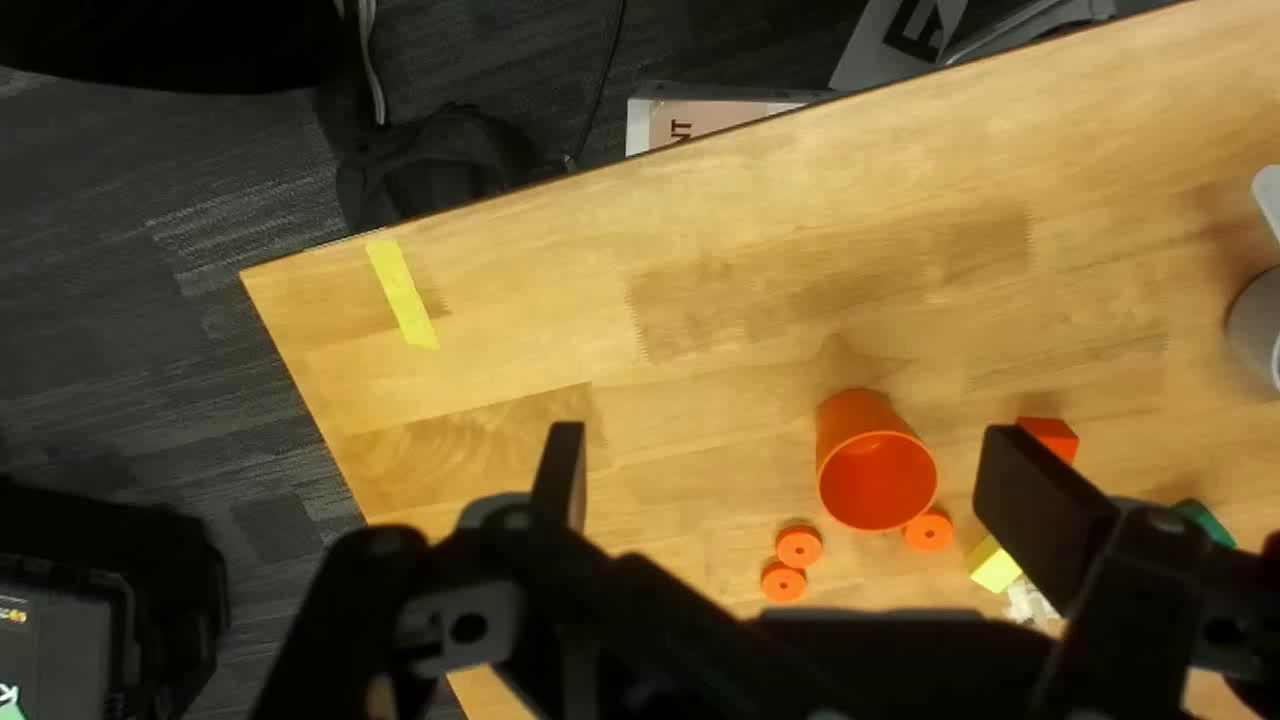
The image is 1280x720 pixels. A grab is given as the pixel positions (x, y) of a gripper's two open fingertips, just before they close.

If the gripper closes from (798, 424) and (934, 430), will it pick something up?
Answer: No

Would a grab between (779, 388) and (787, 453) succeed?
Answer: No

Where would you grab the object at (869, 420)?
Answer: [[797, 434], [925, 409]]

